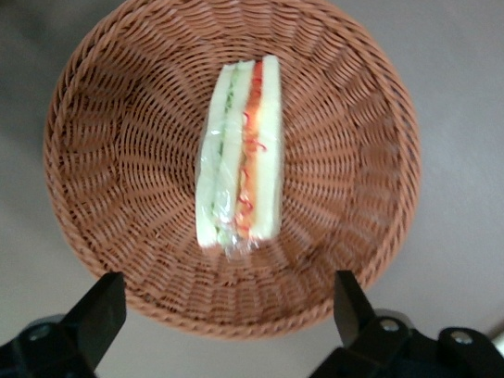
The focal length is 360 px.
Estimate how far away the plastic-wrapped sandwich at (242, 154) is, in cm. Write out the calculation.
True size ≈ 5.4 cm
Opposite edges: (200, 153), (282, 155)
Size in pixels = √((282 - 200)² + (155 - 153)²) = 82 px
Distance = focal length × true size / size in pixels = 360 × 5.4 / 82 = 23.7 cm
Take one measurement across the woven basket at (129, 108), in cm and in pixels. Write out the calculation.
True size ≈ 28.8 cm
Opposite edges: (44, 157), (419, 157)
Size in pixels = 419 - 44 = 375 px
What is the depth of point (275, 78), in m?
0.27
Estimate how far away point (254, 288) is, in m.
0.34
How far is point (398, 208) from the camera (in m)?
0.28
